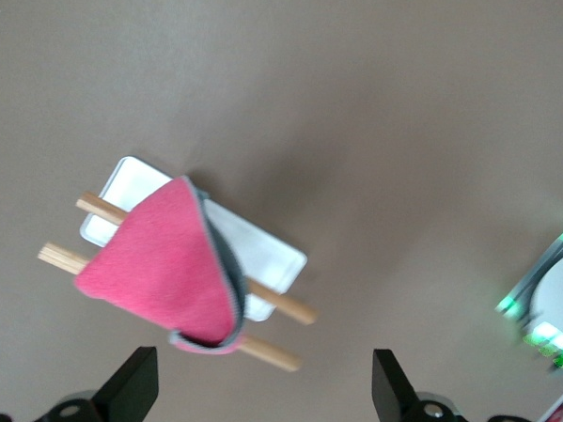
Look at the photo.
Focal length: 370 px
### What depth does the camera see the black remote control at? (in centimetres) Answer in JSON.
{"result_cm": null}

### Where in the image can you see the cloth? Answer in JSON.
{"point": [159, 262]}

